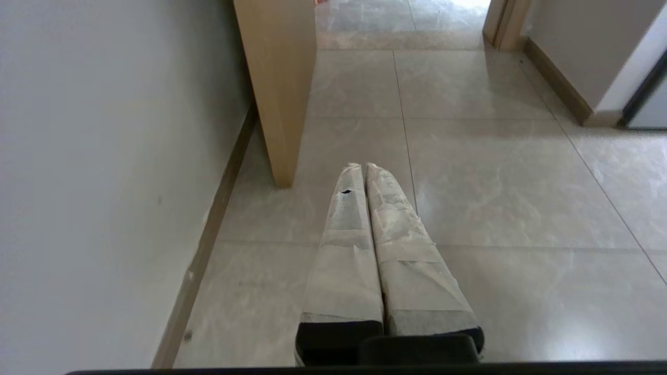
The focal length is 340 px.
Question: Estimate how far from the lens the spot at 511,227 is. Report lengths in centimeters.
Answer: 99.2 cm

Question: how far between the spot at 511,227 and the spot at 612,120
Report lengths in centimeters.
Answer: 70.8 cm

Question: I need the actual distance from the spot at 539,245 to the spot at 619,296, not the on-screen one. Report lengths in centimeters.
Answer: 20.6 cm

